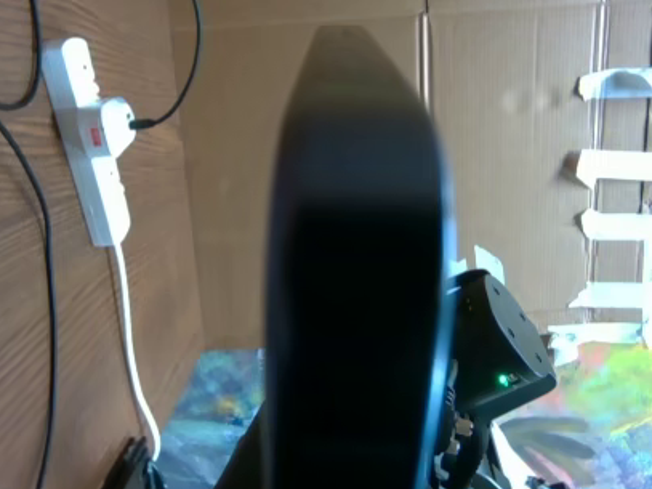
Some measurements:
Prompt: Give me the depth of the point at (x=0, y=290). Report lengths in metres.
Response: Approx. 0.375 m.

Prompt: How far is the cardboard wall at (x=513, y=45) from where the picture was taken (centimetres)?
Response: Approx. 92.7 cm.

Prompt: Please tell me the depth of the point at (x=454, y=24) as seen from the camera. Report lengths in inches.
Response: Approx. 36.0 in.

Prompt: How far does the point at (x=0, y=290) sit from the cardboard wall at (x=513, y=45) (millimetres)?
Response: Approx. 884 mm.

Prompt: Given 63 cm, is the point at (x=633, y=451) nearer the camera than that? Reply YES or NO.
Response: NO.

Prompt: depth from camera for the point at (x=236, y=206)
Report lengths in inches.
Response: Approx. 38.2 in.

